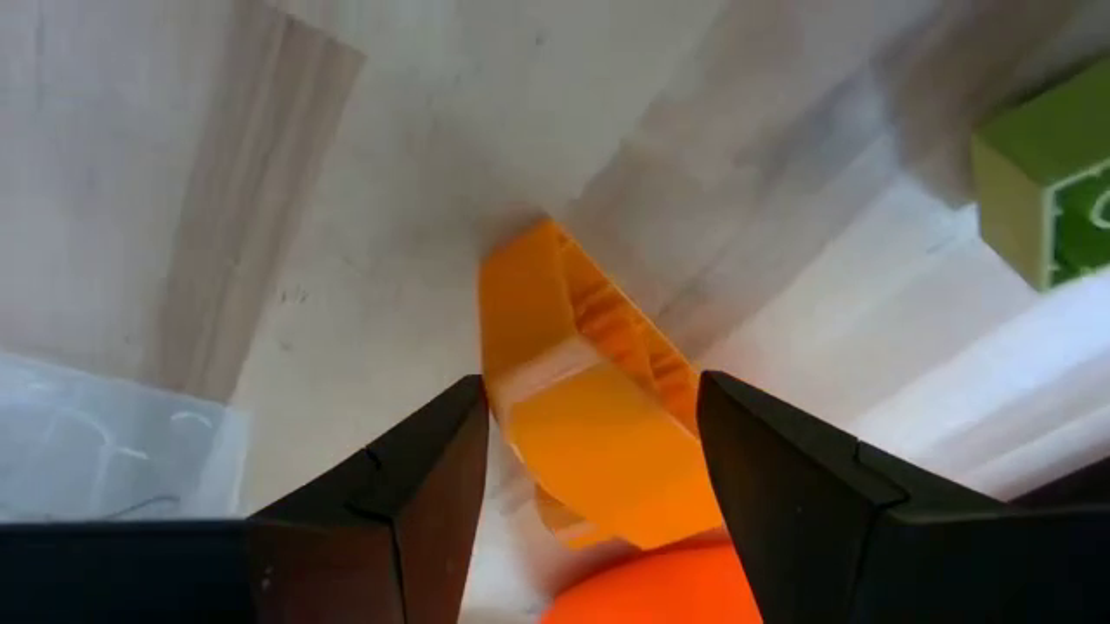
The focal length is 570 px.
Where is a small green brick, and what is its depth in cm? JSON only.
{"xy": [1043, 144], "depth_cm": 9.4}
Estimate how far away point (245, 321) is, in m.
0.12
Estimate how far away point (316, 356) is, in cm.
13.5
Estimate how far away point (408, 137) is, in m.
0.10
